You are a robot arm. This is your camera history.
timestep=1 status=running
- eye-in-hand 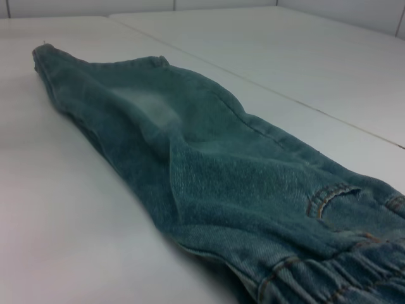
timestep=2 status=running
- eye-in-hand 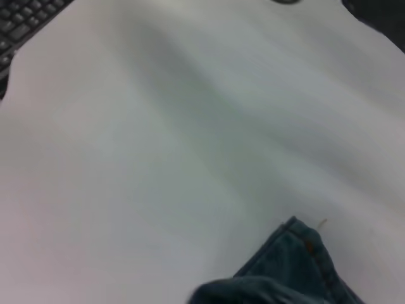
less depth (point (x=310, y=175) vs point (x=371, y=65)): point (x=310, y=175)
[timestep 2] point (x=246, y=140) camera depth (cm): 35.8
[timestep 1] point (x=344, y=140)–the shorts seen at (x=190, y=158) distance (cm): 20.7
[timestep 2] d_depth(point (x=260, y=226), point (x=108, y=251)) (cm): 4.4
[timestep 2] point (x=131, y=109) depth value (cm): 33.9
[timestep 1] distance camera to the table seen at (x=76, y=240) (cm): 25.2
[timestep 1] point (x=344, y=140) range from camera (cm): 43.1
